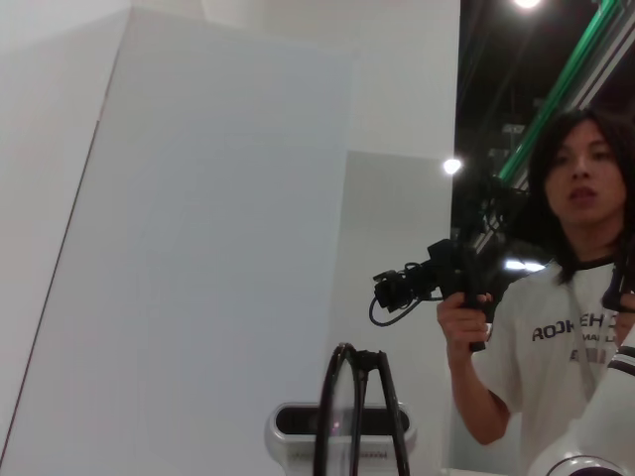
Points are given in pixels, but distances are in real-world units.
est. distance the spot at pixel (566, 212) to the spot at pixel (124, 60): 0.75m
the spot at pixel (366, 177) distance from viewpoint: 2.02m
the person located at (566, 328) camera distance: 0.98m
